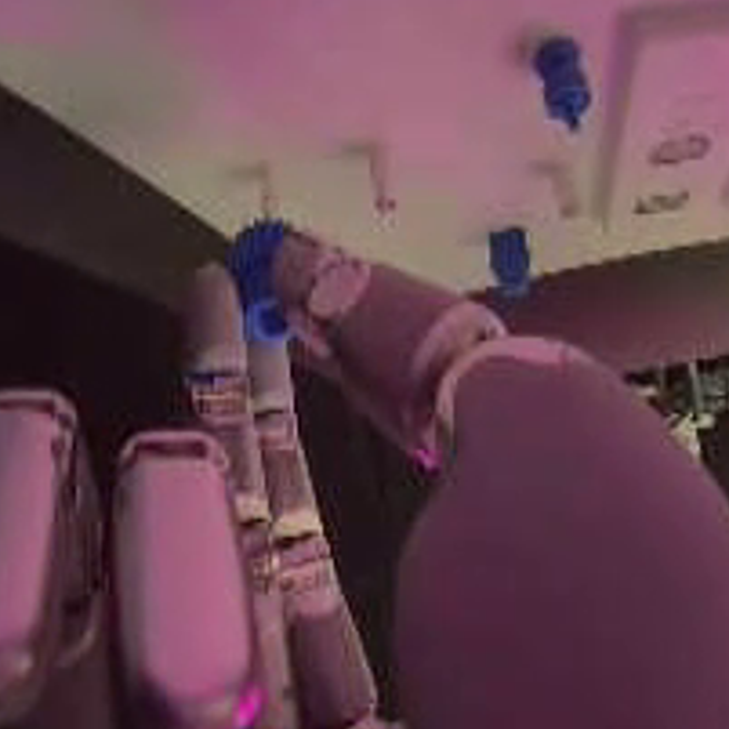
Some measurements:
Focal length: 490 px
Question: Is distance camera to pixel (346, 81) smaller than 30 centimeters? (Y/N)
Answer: Y.

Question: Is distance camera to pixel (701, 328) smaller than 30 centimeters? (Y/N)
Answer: N.

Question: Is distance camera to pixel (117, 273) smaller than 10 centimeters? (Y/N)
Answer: N.

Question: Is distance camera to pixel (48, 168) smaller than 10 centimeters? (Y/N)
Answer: N.

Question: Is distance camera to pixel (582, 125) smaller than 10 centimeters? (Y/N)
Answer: N.

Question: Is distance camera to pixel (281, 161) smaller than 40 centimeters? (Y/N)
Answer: Y.

